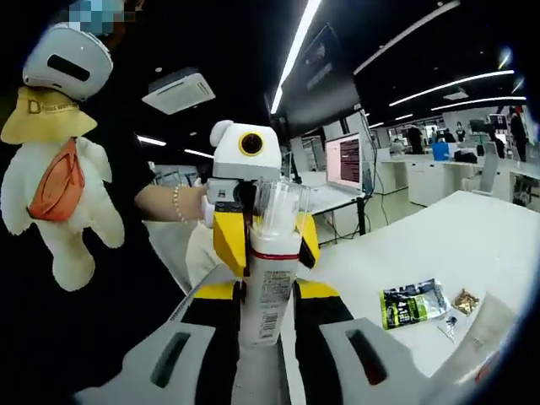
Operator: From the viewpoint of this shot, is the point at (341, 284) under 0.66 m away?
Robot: yes
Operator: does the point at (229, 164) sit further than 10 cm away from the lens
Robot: yes
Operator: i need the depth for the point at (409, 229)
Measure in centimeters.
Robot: I'd say 49.2 cm.
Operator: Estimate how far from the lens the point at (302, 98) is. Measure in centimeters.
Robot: About 74.2 cm.
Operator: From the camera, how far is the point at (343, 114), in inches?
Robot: 20.3 in.
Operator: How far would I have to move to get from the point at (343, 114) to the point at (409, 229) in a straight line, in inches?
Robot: Close to 18.8 in.
